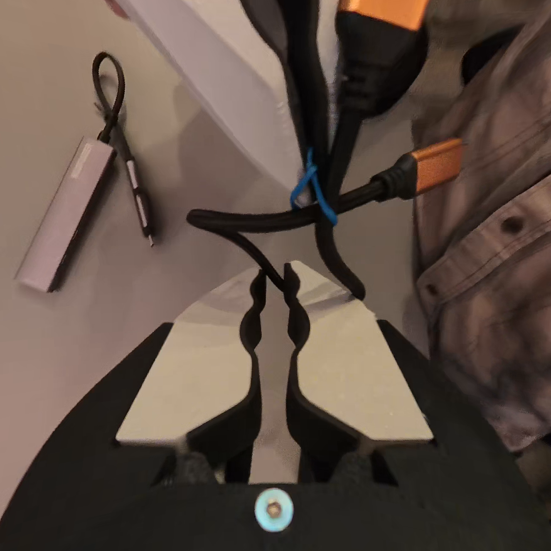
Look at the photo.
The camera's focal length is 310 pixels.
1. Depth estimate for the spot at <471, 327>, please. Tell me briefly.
Somewhere near 25.6 cm.
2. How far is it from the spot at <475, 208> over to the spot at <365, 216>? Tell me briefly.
8.6 cm or so.
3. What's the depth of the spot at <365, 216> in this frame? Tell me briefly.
Depth: 29.0 cm.
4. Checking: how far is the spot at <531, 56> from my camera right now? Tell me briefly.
The depth is 22.2 cm.
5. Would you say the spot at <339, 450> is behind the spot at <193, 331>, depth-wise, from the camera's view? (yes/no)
No.
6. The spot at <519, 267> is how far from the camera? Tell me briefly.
Looks like 22.4 cm.
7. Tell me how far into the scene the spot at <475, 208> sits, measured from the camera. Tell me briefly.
Maybe 24.7 cm.
